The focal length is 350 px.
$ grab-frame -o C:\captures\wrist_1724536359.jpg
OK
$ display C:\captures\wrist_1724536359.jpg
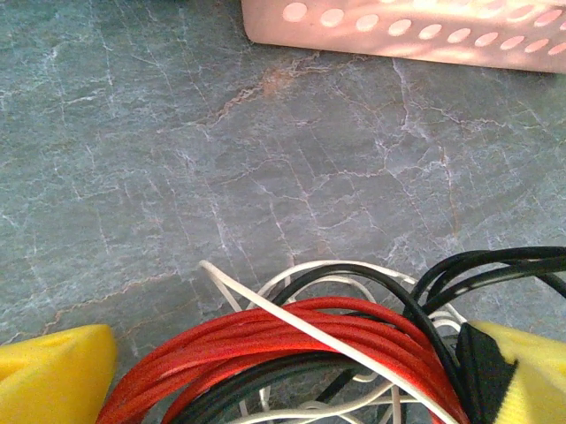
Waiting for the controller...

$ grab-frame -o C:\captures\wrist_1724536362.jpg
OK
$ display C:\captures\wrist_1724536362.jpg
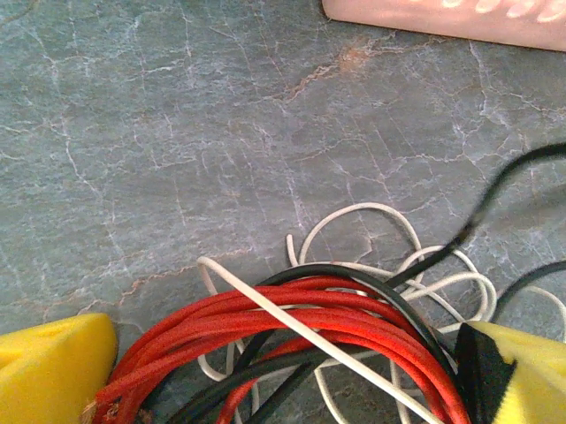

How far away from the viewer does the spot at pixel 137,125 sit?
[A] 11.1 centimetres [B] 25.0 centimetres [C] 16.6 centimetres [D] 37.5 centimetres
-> A
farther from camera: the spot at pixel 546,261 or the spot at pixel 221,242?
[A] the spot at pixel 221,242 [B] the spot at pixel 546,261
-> B
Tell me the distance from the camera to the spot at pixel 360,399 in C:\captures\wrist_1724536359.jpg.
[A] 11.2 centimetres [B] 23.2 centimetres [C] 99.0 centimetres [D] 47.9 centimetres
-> A
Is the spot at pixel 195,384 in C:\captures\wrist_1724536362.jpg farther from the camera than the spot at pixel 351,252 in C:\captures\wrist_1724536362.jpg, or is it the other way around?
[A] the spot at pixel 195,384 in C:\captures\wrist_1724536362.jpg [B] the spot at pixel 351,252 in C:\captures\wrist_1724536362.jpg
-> B
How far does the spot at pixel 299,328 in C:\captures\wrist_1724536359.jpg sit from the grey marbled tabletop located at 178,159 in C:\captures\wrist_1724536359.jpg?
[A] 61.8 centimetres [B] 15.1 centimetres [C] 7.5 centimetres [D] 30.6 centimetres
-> C
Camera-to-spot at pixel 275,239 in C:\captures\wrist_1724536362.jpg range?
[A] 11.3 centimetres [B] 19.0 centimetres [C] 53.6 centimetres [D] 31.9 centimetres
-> A
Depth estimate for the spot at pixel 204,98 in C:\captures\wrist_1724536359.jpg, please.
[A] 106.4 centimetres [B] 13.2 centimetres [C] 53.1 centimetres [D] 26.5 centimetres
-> B
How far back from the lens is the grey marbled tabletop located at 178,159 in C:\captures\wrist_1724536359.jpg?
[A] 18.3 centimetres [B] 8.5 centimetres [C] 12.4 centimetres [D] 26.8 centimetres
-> C
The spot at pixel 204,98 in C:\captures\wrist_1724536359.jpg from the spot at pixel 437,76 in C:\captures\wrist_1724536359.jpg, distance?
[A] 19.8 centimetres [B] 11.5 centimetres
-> B
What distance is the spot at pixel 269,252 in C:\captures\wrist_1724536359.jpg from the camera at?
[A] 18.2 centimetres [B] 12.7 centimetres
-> B
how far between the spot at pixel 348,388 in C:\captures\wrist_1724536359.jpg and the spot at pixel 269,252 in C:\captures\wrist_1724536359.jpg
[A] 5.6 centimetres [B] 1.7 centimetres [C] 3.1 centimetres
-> A
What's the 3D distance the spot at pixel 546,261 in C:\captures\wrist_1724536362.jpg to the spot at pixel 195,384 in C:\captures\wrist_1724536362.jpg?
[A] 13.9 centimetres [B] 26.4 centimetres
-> A
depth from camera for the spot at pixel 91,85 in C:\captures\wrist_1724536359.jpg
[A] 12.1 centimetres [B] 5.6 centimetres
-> A
